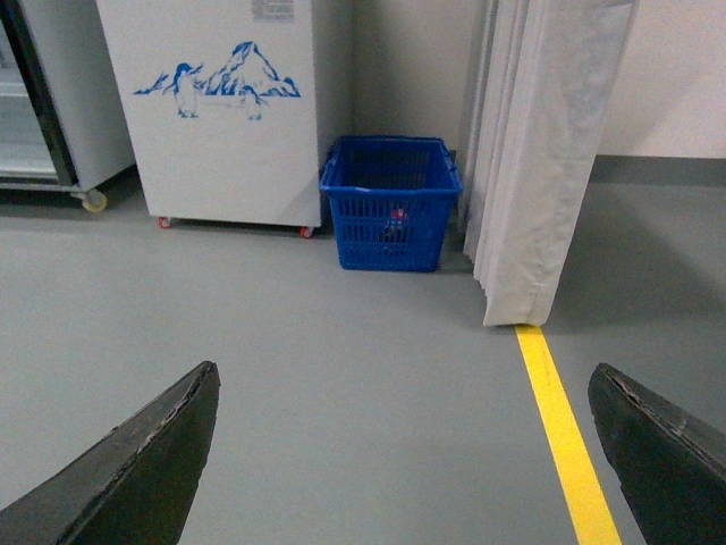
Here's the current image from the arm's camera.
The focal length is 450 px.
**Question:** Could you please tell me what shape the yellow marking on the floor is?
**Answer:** It is a long, straight strip.

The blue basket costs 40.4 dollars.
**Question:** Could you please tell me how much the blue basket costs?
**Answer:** The blue basket costs 40.4 dollars.

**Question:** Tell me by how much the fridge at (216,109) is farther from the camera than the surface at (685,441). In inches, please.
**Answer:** about 38.1 inches

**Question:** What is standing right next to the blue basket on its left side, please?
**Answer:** A white cabinet on wheels

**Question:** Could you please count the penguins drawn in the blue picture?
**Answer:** There are two penguins.

